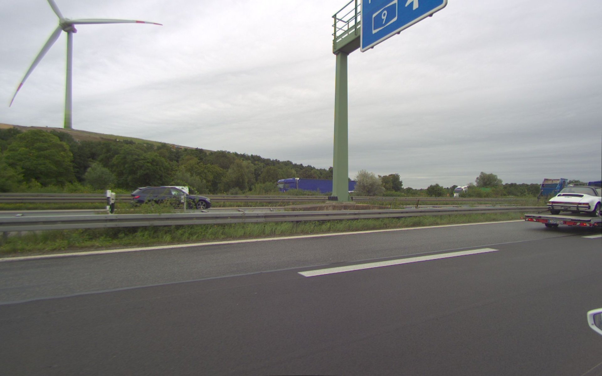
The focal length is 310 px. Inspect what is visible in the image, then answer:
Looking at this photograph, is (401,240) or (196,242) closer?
(196,242)

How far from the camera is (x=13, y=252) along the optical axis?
6.33m

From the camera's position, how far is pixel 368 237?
30.2 feet

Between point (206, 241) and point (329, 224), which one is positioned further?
point (329, 224)

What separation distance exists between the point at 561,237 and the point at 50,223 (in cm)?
1427

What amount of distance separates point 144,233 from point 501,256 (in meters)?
8.72

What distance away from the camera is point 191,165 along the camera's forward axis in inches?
2905

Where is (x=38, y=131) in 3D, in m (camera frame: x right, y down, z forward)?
(-43.15, -9.28, 50.35)

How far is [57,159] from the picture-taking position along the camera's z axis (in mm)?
50347

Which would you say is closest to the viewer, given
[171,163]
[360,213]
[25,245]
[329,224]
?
[25,245]

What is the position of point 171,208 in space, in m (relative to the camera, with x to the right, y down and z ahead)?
(-3.57, 0.48, 8.40)

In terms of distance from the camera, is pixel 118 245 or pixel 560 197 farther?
pixel 560 197

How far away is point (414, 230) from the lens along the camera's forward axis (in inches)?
421

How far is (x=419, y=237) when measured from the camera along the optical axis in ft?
30.1

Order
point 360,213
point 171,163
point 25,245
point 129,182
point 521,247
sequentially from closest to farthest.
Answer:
point 25,245
point 521,247
point 360,213
point 129,182
point 171,163

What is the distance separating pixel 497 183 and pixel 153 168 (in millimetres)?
65290

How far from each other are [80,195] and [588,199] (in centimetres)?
2632

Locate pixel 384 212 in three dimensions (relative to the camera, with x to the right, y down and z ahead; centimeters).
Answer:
(336, 90, 1275)

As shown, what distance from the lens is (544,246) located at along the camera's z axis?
814 cm

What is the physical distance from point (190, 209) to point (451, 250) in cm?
798

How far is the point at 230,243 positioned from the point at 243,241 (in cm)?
35

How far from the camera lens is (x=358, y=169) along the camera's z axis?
3782 cm

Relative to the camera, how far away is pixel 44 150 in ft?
160
